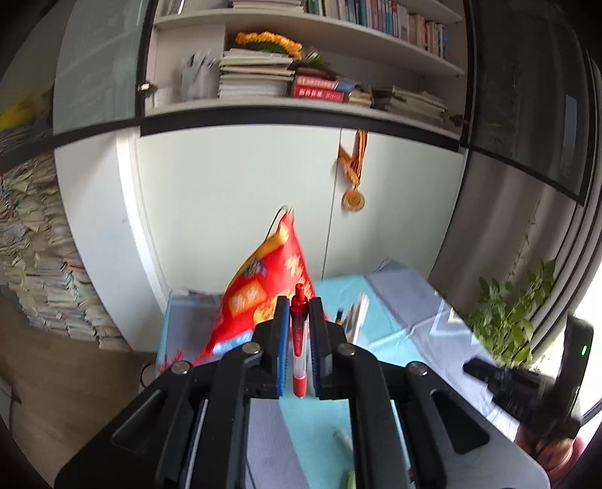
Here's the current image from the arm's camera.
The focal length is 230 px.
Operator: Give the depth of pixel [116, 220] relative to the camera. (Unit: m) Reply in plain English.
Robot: From the viewpoint of this photo, pixel [116, 220] is 0.433 m away.
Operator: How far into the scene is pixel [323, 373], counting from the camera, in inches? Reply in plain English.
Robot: Looking through the camera, pixel [323, 373] is about 2.8 in away.
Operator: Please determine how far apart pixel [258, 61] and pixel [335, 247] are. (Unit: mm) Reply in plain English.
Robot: Measured in 3D, the distance from pixel [258, 61] to pixel [335, 247] is 590 mm.
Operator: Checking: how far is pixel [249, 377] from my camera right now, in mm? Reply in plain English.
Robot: The distance from the camera to pixel [249, 377] is 70 mm.
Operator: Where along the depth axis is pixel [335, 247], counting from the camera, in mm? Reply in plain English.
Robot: The z-distance from the camera to pixel [335, 247] is 725 mm.
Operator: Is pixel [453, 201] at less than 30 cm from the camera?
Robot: No
